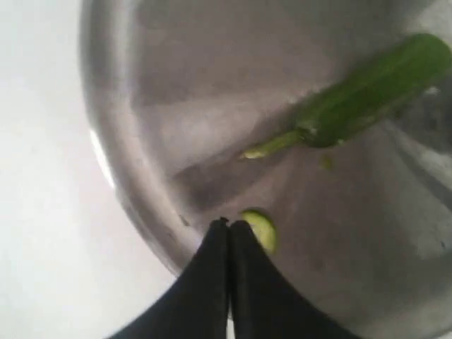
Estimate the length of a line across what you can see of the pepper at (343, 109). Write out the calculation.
Actual size: about 9.7 cm
Opposite edges: (285, 148), (445, 43)
Apparent size = sqrt((445 - 285)^2 + (148 - 43)^2) = 191 px
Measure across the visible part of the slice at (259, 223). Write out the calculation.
Actual size: about 2.3 cm
Opposite edges: (250, 210), (276, 247)
Apparent size = sqrt((276 - 250)^2 + (247 - 210)^2) = 45 px
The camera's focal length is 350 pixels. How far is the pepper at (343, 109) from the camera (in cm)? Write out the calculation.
Distance from the camera = focal length * actual size / apparent size = 350 * 9.7 / 191 = 17.8 cm
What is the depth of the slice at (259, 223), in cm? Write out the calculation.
Distance from the camera = focal length * actual size / apparent size = 350 * 2.3 / 45 = 17.9 cm
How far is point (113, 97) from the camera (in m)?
0.170
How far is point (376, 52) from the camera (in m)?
0.190
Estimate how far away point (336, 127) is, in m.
0.165
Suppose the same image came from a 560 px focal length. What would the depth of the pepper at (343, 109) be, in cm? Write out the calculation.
Distance from the camera = focal length * actual size / apparent size = 560 * 9.7 / 191 = 28.4 cm
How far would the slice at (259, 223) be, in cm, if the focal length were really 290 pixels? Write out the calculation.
Distance from the camera = focal length * actual size / apparent size = 290 * 2.3 / 45 = 14.8 cm
